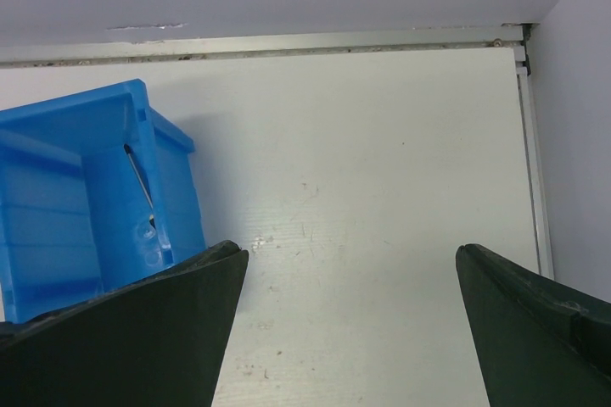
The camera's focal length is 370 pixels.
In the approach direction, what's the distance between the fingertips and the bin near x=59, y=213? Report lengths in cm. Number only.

16.1

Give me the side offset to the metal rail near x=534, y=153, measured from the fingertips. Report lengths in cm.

23.0 to the right

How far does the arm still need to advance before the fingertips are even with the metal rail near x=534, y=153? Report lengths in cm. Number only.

26.8

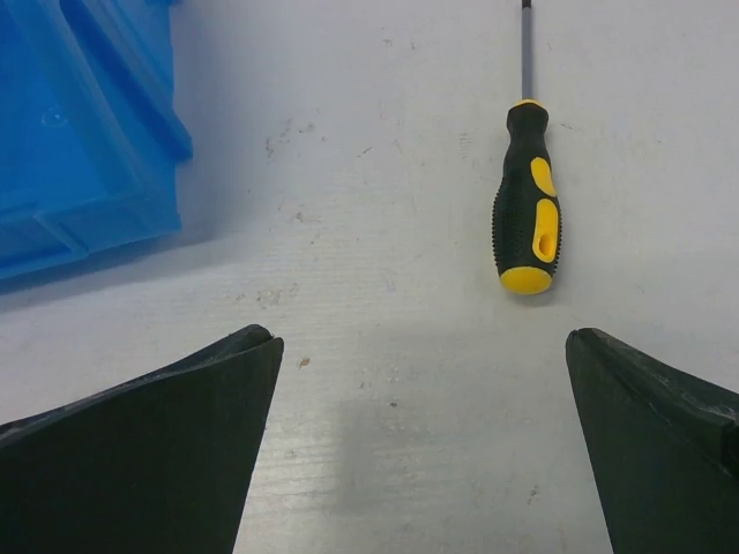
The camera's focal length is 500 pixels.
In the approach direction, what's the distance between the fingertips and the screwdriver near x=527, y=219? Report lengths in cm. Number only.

6.9

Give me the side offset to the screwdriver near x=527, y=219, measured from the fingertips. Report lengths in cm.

4.3 to the right

